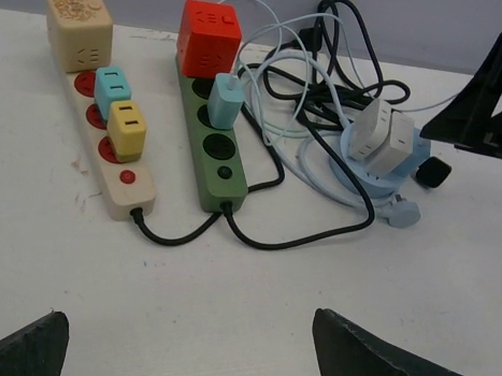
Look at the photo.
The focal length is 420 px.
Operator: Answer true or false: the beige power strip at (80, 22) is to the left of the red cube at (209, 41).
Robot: true
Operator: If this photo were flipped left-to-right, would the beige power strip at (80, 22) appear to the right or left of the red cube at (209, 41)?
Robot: right
